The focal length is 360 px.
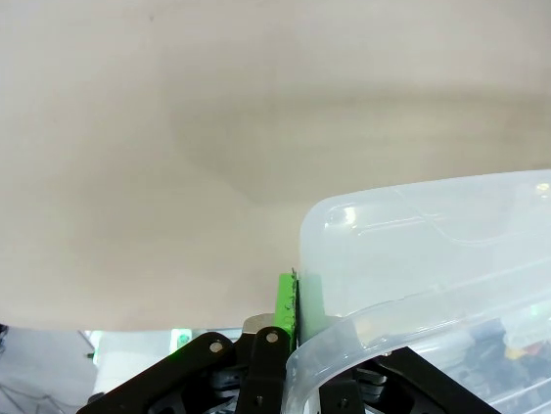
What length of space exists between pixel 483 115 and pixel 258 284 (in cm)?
28.9

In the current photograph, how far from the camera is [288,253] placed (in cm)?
35.7

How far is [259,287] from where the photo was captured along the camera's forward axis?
377mm

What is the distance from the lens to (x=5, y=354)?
1.641 meters

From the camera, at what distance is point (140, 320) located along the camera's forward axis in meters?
0.392

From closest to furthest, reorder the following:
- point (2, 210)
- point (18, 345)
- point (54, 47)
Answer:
point (54, 47) → point (2, 210) → point (18, 345)

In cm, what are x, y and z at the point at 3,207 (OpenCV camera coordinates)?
(-28.9, 0.0, 30.0)

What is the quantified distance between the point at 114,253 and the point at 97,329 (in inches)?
5.50

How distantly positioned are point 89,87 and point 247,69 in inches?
5.18

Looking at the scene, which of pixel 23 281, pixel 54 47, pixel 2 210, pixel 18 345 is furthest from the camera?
pixel 18 345

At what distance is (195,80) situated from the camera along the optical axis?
0.861 feet

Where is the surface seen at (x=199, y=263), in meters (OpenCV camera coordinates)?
(-0.078, 0.058, 0.354)

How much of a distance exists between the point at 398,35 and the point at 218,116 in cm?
16.2

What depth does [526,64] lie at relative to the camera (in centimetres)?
26.7

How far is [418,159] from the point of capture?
0.314 meters

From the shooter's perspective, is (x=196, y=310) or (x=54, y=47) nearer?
(x=54, y=47)

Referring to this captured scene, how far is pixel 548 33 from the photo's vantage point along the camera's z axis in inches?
9.83

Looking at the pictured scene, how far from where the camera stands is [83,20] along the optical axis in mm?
225

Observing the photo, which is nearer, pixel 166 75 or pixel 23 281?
pixel 166 75

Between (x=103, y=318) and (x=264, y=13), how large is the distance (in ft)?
1.240

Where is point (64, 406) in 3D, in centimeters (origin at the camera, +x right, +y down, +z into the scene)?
(-153.5, 143.6, 195.5)

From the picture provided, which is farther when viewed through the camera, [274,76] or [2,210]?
[2,210]

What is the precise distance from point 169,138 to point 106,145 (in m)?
0.059
